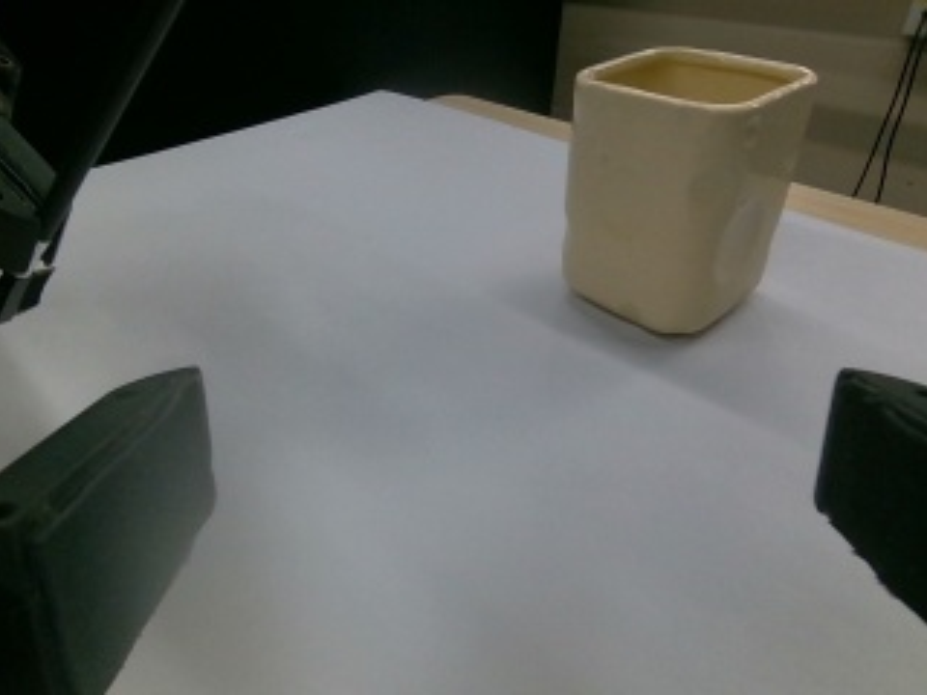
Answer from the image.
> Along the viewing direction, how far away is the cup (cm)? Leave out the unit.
24.7
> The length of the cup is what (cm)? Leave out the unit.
13.7
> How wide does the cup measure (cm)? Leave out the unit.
9.8
